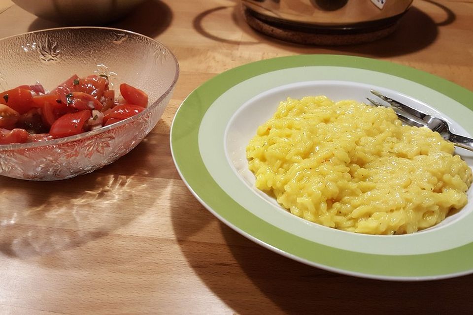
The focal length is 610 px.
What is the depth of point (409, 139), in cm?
48.3
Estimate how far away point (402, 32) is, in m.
0.731
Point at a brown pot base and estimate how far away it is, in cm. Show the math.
Position in the image: (314, 33)
Opposite edges: (249, 24), (392, 32)
Size in the image = √((392 - 249)² + (32 - 24)²) = 143 px
Physical size ≈ 16.3 cm
Distance from the camera = focal length · physical size / size in the image = 610 · 16.3 / 143 = 69.5 cm
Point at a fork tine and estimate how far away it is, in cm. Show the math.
Position in the image: (402, 116)
Opposite edges: (366, 98), (424, 126)
Size in the image = √((424 - 366)² + (126 - 98)²) = 64 px
Physical size ≈ 5.4 cm
Distance from the camera = focal length · physical size / size in the image = 610 · 5.4 / 64 = 51.5 cm
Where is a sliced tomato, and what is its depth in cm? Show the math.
Position in the image: (70, 124)
Opposite edges: (49, 134), (91, 114)
Size in the image = √((91 - 49)² + (134 - 114)²) = 47 px
Physical size ≈ 3.5 cm
Distance from the camera = focal length · physical size / size in the image = 610 · 3.5 / 47 = 45.4 cm
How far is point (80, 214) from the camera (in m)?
0.448
